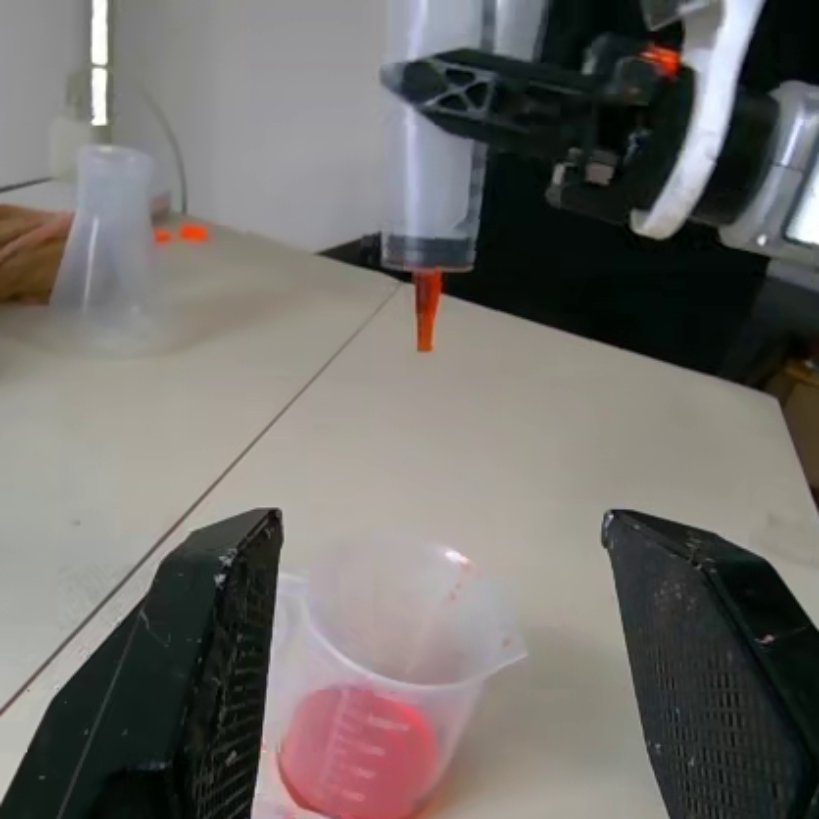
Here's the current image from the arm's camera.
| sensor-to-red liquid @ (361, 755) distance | 263 mm. |
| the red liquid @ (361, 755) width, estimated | 56 mm. |
